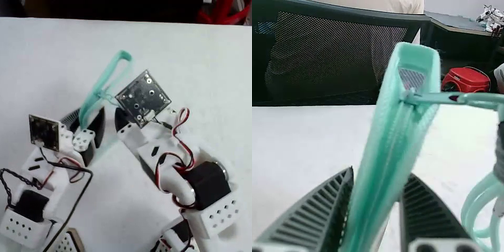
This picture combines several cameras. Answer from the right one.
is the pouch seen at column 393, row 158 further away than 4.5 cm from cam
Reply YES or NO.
YES.
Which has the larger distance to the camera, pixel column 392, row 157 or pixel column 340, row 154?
Pixel column 340, row 154 is more distant.
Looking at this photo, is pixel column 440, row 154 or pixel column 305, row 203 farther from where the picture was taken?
It would be pixel column 440, row 154.
